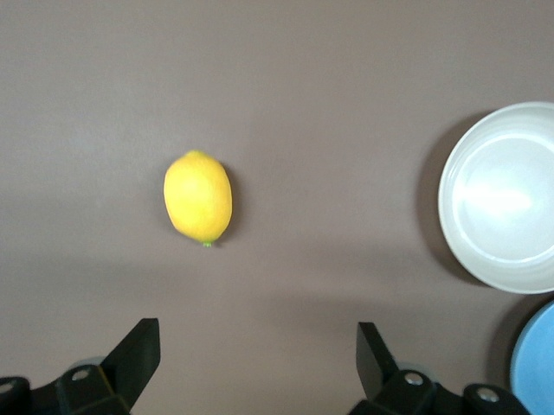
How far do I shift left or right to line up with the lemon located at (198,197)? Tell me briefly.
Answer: Probably 2.4 inches to the left.
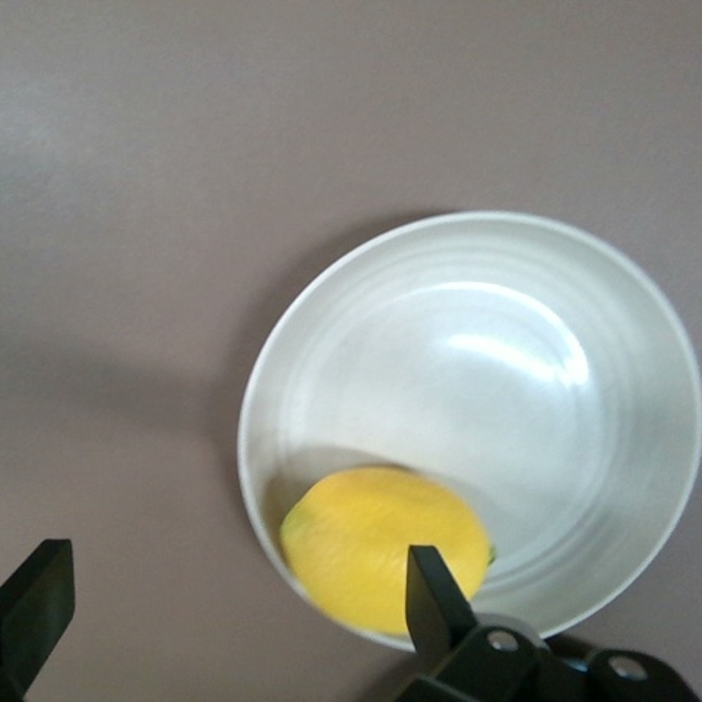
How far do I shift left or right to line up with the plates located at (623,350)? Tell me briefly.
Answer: Probably 6.4 inches to the right.
